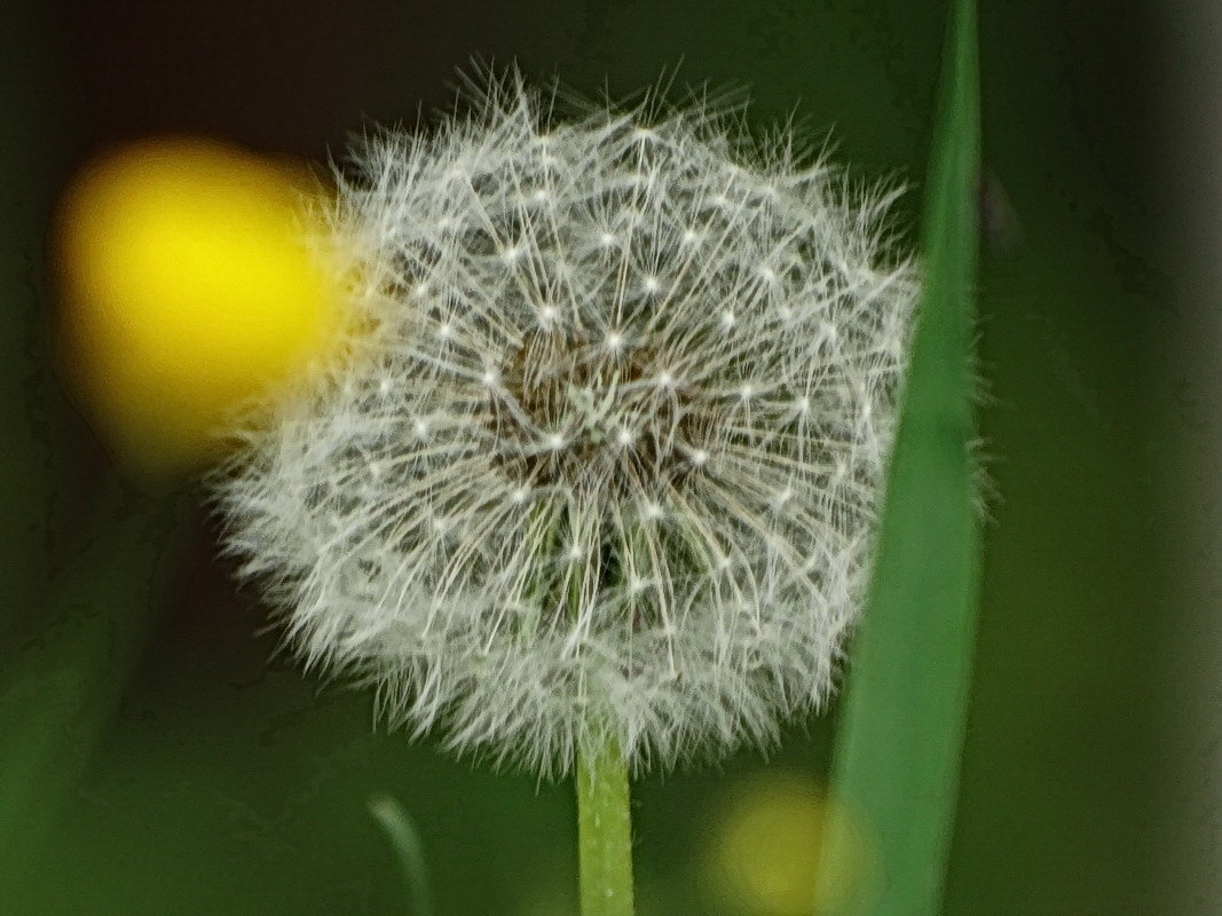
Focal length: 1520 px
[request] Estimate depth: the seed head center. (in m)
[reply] The seed head center sits about 0.089 m away.
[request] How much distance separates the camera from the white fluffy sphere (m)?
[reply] It's 0.089 m away.
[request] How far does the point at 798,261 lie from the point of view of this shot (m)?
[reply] Maybe 0.096 m.
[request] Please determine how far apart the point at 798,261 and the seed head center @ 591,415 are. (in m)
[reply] Estimated: 0.018 m.
